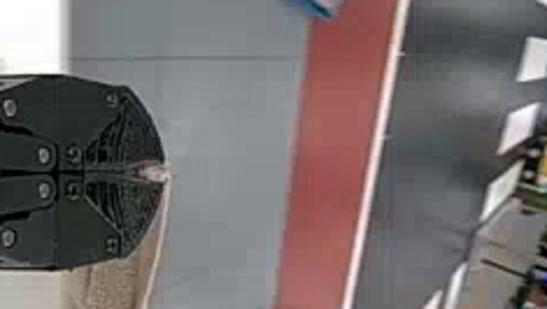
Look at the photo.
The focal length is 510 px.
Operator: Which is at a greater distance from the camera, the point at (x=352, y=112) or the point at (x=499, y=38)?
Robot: the point at (x=499, y=38)
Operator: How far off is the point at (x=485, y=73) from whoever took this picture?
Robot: 4.58 m
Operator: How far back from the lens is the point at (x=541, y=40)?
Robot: 6.27 m
